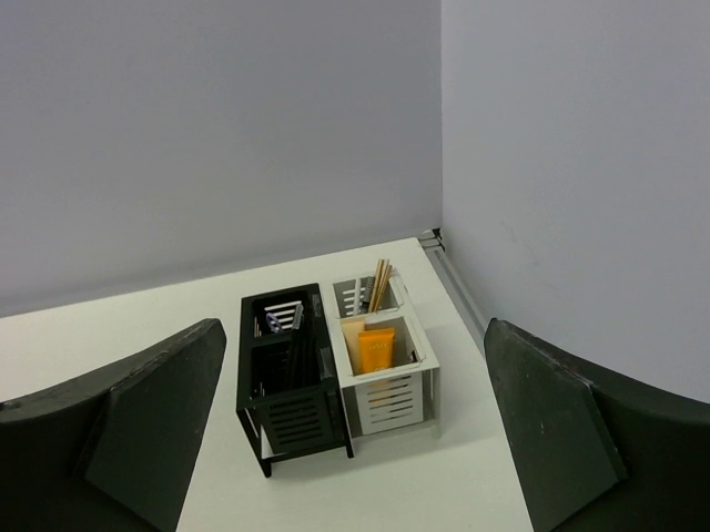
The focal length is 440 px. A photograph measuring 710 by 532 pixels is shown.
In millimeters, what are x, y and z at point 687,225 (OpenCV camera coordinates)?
(246, -28, 316)

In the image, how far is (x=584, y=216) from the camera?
0.435 metres

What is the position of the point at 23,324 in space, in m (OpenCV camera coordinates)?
(-0.622, 0.114, 0.821)

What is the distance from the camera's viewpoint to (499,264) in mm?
666

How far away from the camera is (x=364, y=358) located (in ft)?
1.610

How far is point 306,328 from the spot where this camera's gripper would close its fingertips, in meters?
0.384

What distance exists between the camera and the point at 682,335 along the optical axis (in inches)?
13.33

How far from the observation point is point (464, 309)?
0.730 metres

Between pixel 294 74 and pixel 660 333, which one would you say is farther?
pixel 294 74

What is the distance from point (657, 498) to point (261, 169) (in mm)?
791

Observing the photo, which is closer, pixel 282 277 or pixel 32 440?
pixel 32 440

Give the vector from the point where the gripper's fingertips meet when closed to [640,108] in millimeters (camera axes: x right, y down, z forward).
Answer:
(227, -143, 189)

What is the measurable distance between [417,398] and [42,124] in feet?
2.341

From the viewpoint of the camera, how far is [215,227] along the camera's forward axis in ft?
2.795

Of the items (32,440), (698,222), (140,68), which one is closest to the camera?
(32,440)

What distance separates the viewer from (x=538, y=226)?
0.529 metres

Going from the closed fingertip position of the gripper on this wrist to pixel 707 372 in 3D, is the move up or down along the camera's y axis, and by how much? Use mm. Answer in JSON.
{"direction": "down", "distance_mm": 60}

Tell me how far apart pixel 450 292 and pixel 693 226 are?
0.466 metres

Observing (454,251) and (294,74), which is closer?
(294,74)

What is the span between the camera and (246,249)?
89.2 cm

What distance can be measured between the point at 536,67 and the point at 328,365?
392 mm

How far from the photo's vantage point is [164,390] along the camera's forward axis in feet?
0.341

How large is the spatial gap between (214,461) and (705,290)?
531 millimetres

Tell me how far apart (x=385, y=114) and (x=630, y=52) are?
0.474 meters

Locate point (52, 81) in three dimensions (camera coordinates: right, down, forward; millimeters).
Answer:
(-458, -281, 662)

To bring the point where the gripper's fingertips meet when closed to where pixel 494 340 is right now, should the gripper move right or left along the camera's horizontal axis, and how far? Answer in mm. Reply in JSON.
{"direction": "right", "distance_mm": 44}

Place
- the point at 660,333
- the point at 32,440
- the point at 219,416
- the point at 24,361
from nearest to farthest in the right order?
the point at 32,440
the point at 660,333
the point at 219,416
the point at 24,361
